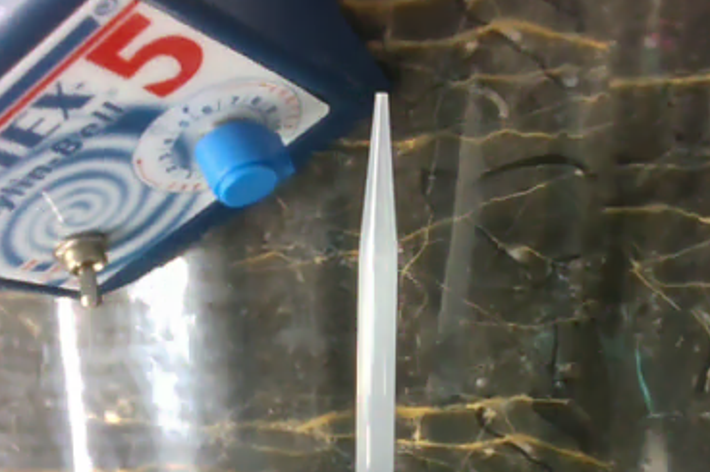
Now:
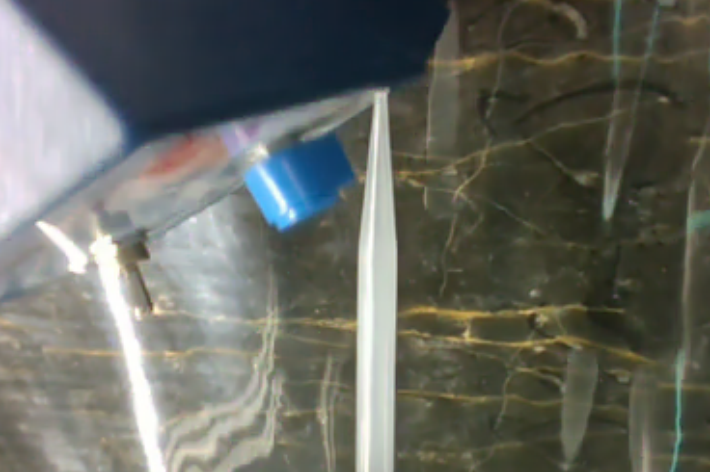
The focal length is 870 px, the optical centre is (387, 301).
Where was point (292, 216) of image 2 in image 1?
[231, 178]
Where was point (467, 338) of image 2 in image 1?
[418, 440]
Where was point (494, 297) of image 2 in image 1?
[443, 389]
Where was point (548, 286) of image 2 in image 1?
[494, 373]
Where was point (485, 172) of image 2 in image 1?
[428, 249]
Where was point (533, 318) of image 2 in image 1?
[481, 413]
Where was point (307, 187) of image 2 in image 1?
[248, 152]
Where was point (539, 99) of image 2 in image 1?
[471, 174]
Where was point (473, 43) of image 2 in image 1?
[414, 125]
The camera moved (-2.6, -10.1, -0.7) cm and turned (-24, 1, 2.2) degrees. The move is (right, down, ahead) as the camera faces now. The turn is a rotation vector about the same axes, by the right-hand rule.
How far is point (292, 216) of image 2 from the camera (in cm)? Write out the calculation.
Same point in image 1: (231, 178)
Lens distortion: small
Corrected for the turn = (231, 178) rotated by (24, -1, -2.2) degrees = (174, -237)
Parallax in y = -237 − 216 = -453 px
Pixels from centre = -237 − 301 = -538 px
Depth = (focal length × move down − pixels from centre × move ahead) / parallax = (870 × (-10.1) − (-538) × (-0.7)) / (-453) = (-8787 − 376.6) / (-453) = -9163.6 / (-453) = 20.2 cm
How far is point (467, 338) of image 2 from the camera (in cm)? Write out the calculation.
Same point in image 1: (418, 440)
Lens distortion: small
Corrected for the turn = (418, 440) rotated by (24, -1, -2.2) degrees = (401, 68)
Parallax in y = 68 − 338 = -270 px
Pixels from centre = 68 − 301 = -233 px
Depth = (focal length × move down − pixels from centre × move ahead) / parallax = (870 × (-10.1) − (-233) × (-0.7)) / (-270) = (-8787 − 163.1) / (-270) = -8950.1 / (-270) = 33.1 cm
